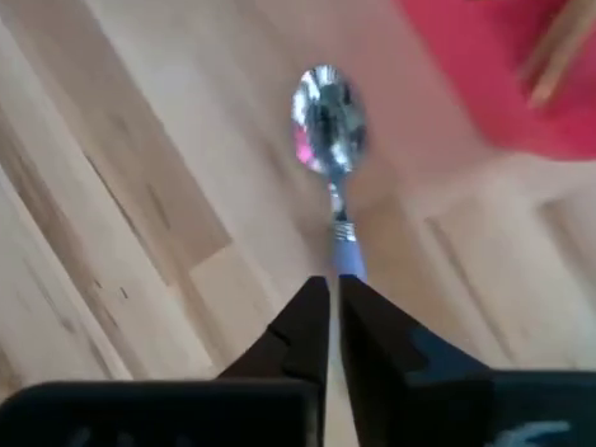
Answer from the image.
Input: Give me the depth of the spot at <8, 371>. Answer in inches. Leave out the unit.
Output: 9.1
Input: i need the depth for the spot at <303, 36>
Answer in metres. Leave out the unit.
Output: 0.207
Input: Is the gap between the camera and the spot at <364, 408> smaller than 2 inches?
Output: nope
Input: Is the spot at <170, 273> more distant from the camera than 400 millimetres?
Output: nope
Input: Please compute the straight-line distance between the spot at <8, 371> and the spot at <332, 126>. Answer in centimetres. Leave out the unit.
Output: 22.8
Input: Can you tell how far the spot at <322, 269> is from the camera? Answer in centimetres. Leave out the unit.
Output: 21.6
